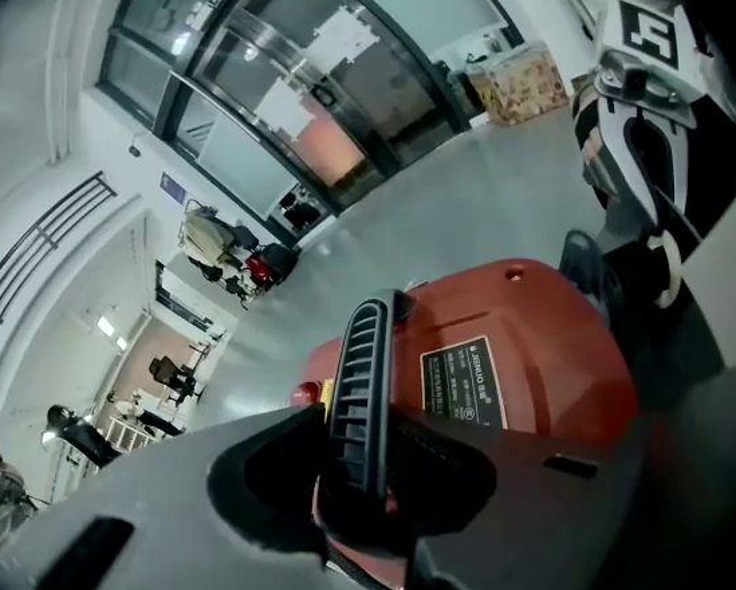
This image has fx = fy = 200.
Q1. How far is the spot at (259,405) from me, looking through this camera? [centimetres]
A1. It's roughly 102.0 cm from the lens.

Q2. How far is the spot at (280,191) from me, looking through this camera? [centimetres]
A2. It's roughly 230.0 cm from the lens.

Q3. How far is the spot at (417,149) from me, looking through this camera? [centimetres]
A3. It's roughly 184.2 cm from the lens.

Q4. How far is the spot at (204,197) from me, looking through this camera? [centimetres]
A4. It's roughly 201.7 cm from the lens.

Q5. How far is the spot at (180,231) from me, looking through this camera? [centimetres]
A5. It's roughly 219.1 cm from the lens.

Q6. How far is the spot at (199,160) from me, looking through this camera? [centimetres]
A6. It's roughly 191.0 cm from the lens.

